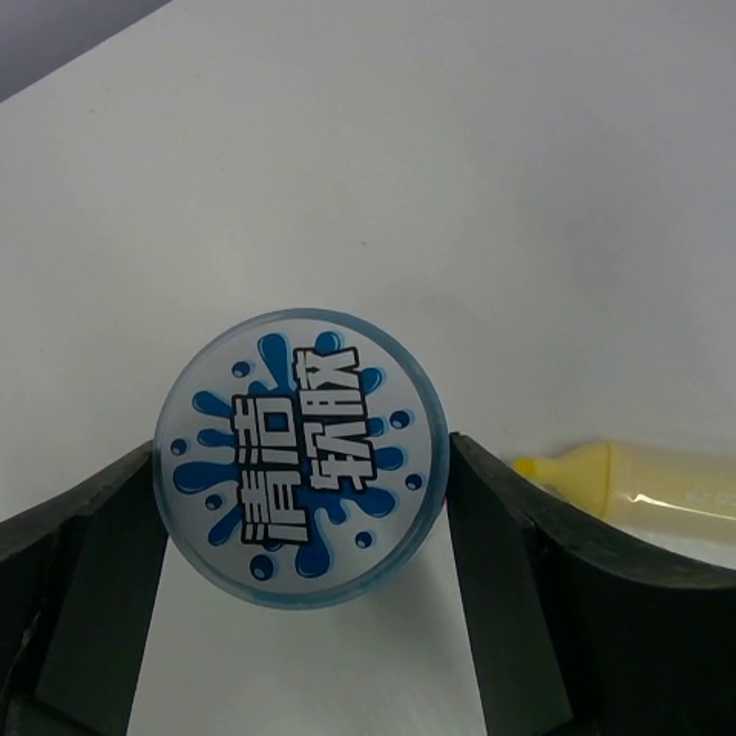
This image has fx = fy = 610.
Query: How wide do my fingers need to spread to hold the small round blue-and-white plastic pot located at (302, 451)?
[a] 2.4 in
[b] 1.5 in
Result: [a] 2.4 in
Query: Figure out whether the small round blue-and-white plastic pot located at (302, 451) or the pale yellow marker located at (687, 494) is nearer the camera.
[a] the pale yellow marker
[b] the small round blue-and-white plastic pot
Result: [b] the small round blue-and-white plastic pot
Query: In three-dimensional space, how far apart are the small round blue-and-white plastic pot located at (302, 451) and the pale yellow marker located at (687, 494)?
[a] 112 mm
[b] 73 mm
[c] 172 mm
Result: [a] 112 mm
